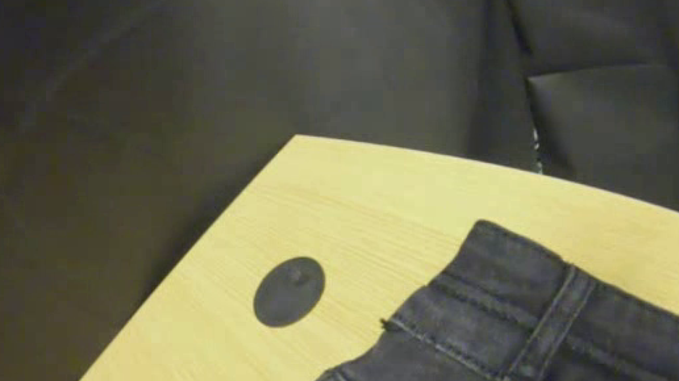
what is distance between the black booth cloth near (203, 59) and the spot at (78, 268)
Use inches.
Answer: 9.1
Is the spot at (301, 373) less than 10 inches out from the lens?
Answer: yes
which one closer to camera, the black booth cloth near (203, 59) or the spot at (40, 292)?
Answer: spot at (40, 292)
